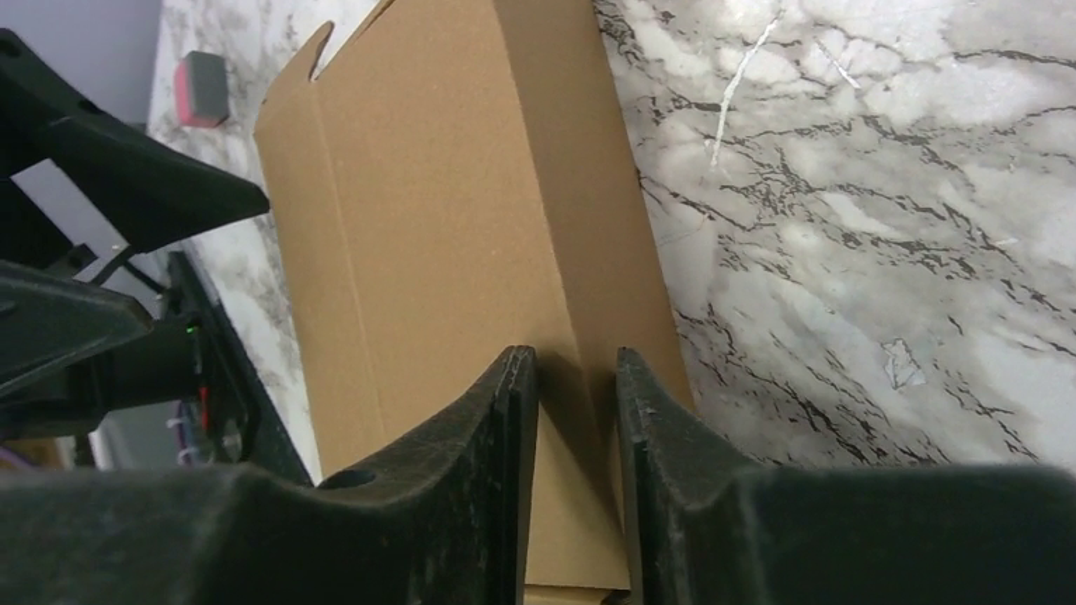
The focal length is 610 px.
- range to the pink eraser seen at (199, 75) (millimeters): 406
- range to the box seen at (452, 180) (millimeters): 167
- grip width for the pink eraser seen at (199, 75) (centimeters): 3.5
